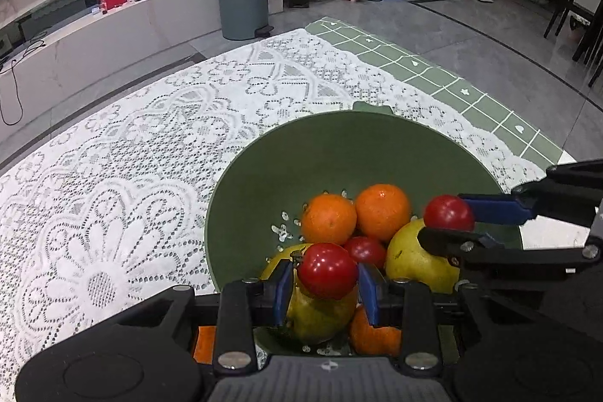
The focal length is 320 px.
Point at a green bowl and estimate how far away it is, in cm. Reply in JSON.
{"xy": [335, 152], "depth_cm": 26.0}
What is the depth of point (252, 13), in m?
1.34
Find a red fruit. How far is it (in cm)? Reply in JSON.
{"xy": [364, 249], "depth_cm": 22.9}
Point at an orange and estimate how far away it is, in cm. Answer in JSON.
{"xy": [383, 206], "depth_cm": 23.7}
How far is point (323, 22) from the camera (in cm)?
56.8
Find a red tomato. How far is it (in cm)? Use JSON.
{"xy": [328, 273], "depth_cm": 14.4}
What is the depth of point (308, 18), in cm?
163.1
